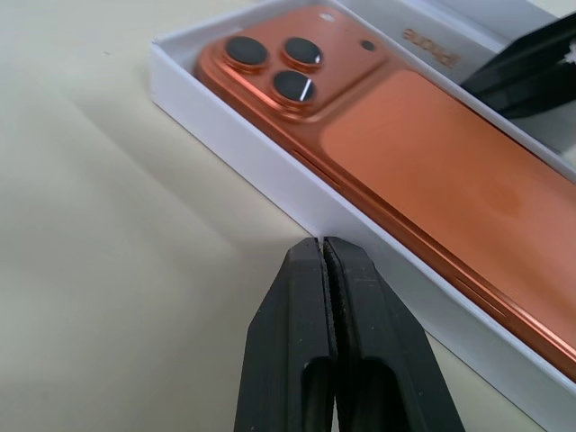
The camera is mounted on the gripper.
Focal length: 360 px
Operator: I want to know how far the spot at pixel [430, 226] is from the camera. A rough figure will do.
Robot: 92 millimeters
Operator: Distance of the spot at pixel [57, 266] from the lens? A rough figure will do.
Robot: 83 millimeters
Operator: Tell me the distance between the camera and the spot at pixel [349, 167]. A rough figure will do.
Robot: 96 millimeters
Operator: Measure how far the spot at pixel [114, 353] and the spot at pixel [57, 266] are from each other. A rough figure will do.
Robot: 26 millimeters
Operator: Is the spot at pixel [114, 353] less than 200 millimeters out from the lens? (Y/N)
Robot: Y
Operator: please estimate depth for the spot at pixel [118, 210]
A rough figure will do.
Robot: 95 millimeters
